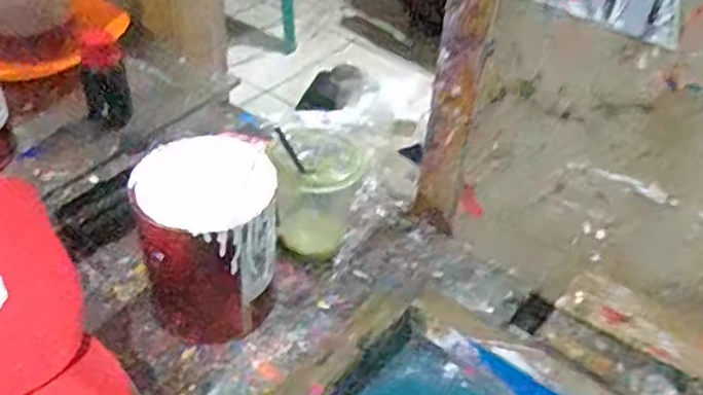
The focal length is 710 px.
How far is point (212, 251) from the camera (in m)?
0.530
